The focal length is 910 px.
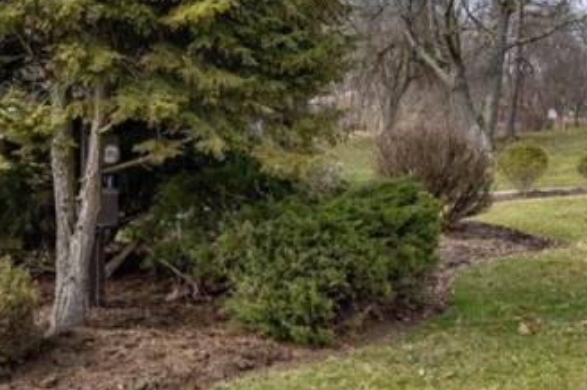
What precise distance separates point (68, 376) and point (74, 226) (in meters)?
1.33

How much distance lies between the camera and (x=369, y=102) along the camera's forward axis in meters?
31.9

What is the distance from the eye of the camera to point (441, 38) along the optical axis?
25181 millimetres

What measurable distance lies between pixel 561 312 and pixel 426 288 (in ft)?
2.81

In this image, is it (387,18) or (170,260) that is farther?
(387,18)

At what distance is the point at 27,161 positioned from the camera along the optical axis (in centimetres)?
669

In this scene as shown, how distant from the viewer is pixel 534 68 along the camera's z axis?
37503 millimetres

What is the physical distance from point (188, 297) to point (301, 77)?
1747 millimetres

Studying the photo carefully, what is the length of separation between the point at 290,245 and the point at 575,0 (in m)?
22.9

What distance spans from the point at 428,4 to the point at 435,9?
1.24 m

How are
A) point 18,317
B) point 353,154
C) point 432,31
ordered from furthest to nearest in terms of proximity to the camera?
point 432,31 → point 353,154 → point 18,317

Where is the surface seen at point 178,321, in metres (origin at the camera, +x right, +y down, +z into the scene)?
(-0.71, 0.76, 5.66)

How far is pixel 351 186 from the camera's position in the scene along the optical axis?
6.38 metres

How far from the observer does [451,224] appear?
10.0m

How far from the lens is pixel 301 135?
5355 millimetres

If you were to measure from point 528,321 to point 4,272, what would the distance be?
3.11m

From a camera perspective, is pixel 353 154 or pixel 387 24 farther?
pixel 387 24

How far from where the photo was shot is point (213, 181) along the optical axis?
19.5 ft

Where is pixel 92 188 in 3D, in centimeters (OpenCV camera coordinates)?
(-119, -4, 534)

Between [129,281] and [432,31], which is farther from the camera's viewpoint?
[432,31]

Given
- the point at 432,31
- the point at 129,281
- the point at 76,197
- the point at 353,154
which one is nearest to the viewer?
the point at 76,197

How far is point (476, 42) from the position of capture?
1228 inches

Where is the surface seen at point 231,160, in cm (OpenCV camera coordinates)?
(-41, -23, 599)
